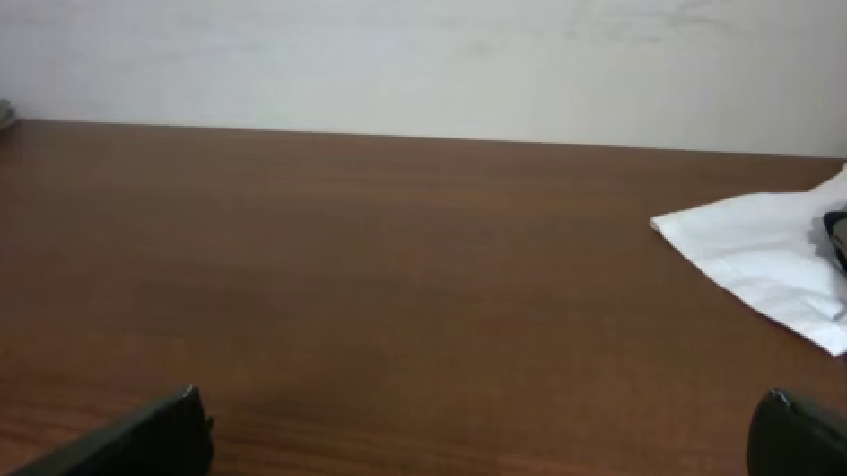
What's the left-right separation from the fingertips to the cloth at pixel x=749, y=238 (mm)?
Maybe 211 mm to the right.
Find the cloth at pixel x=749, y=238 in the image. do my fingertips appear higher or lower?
The fingertips are lower in the image.
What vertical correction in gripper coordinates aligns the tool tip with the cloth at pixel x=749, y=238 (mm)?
Shift 146 mm down.
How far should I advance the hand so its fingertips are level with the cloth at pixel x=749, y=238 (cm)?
The cloth at pixel x=749, y=238 is 33.5 cm ahead.
